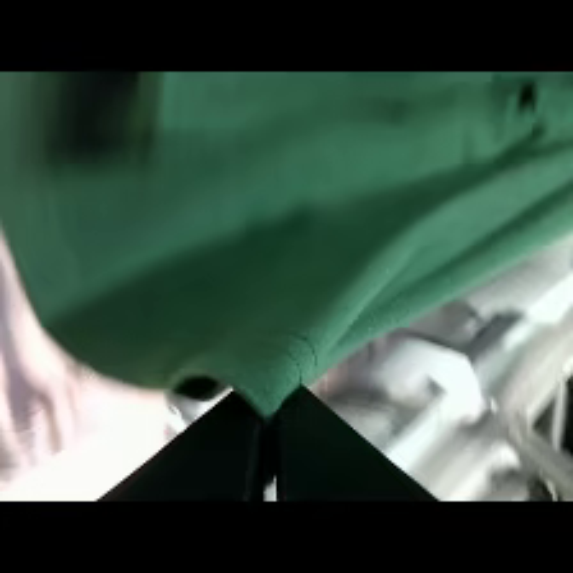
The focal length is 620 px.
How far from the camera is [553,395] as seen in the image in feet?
2.161

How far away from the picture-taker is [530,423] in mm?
622

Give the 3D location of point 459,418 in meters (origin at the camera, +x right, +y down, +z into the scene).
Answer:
(0.165, 0.105, 0.529)

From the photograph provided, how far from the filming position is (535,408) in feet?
2.086

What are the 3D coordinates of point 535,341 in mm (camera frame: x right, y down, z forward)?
(258, 43, 591)

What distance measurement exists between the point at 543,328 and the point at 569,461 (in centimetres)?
12.6

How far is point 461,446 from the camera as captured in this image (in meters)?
0.550

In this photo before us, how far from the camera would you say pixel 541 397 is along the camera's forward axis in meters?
0.641

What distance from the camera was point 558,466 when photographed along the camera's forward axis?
559 millimetres

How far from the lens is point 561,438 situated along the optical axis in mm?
704

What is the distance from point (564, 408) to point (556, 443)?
0.044m

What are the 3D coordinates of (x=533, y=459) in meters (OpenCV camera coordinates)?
(0.246, 0.150, 0.567)

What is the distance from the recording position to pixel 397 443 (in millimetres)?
471

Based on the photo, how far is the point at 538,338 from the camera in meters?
0.593
